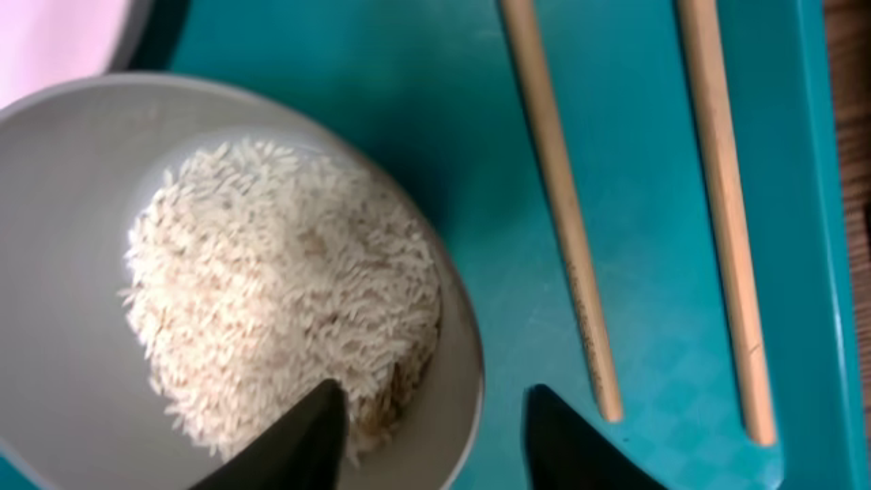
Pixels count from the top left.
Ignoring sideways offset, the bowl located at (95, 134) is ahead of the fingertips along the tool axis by 1.8 centimetres.
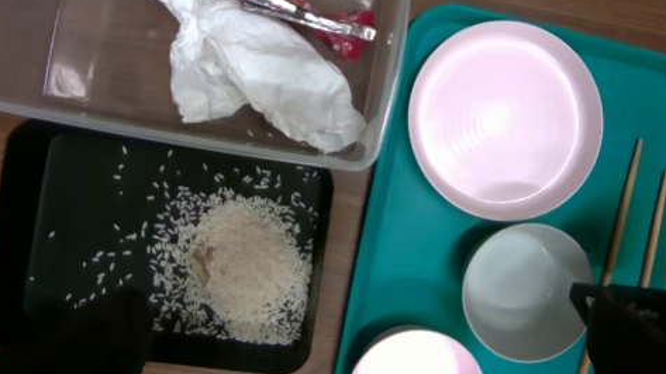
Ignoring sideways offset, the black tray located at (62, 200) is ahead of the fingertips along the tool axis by 27.2 centimetres.
